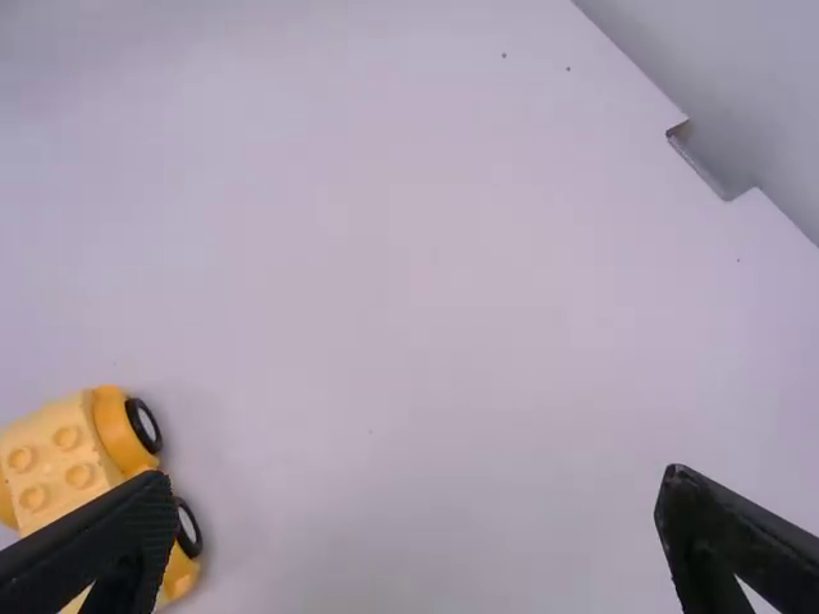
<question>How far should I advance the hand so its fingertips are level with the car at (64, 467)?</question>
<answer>7.6 centimeters</answer>
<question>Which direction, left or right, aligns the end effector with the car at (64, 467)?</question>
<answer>Left</answer>
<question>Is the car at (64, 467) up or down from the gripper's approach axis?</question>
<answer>Down</answer>
